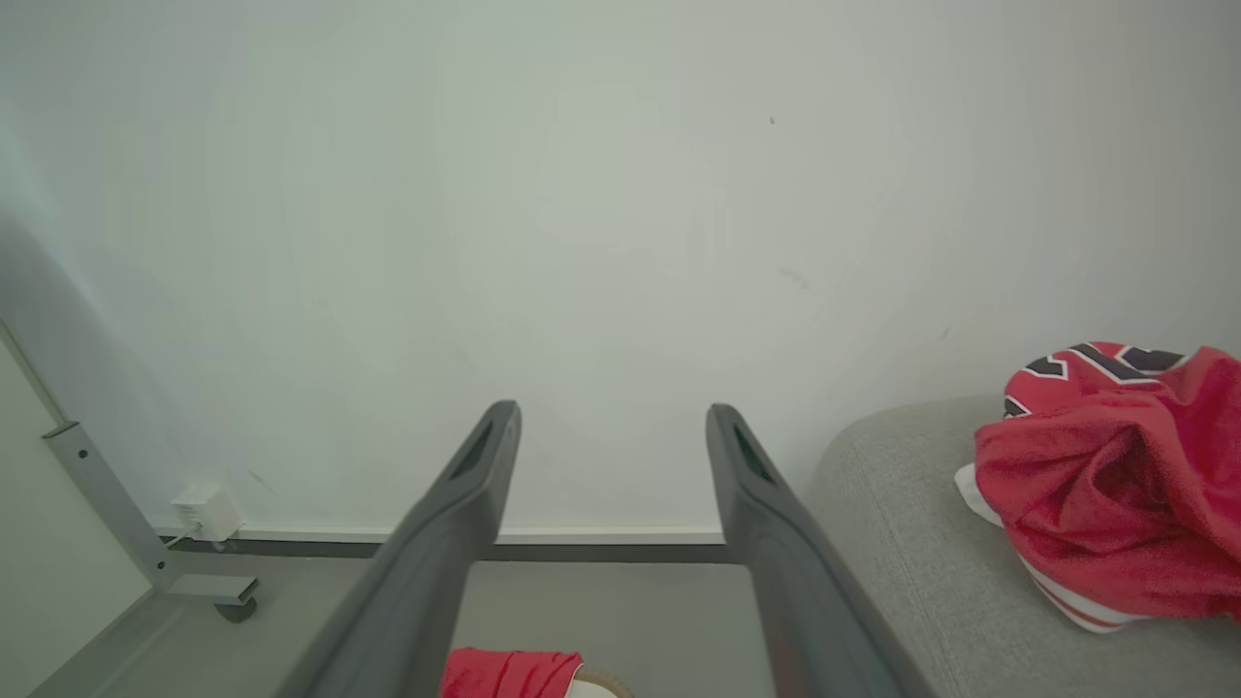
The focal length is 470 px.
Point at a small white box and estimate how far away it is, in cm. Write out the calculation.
Pixel: (205, 505)
Edges: (193, 486), (223, 540)
Apparent size = sqrt((223 - 193)^2 + (540 - 486)^2) = 62 px
Real size ≈ 11.7 cm
Depth = focal length * real size / apparent size = 470 * 11.7 / 62 = 88.7 cm
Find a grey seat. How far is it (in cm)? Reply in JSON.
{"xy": [993, 643], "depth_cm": 23.4}
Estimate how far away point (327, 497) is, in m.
0.826
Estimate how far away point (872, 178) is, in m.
0.467
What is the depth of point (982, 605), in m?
0.252
